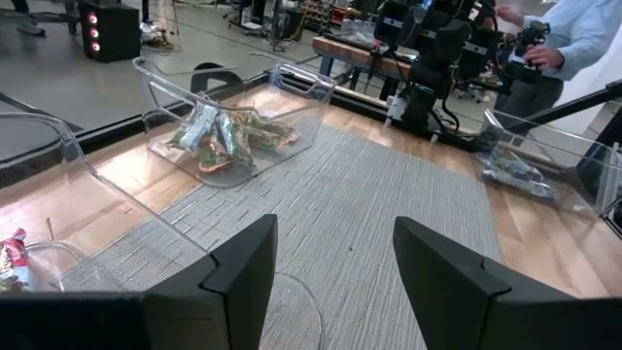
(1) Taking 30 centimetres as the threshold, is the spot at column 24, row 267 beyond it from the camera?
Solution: no
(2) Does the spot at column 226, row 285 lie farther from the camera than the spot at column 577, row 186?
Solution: no
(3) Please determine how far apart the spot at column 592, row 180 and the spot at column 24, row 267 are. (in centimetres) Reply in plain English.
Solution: About 85.9 centimetres, straight-line.
